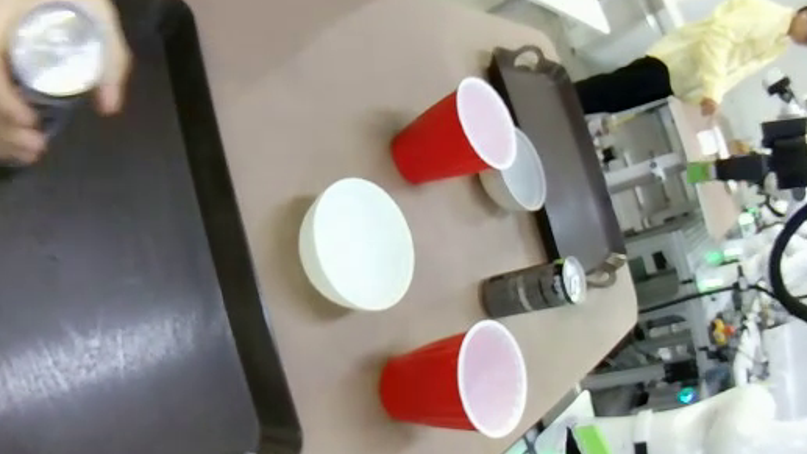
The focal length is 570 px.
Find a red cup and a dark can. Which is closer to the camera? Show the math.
Red cup: at (465, 134), depth: about 51.7 cm
Dark can: at (551, 284), depth: about 58.3 cm
Compare the depths: 51.7 < 58.3
Closer to the camera: red cup
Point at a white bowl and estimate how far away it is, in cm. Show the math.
Pixel: (358, 245)
Edge pixels: (355, 178), (355, 309)
Apparent size = 309 - 178 = 131 px
Real size: about 11.0 cm
Depth = focal length * real size / apparent size = 570 * 11.0 / 131 = 47.9 cm
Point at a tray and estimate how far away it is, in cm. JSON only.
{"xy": [83, 361], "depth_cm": 31.8}
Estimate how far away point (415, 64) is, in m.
0.674
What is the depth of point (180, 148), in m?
0.409
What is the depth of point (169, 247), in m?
0.384
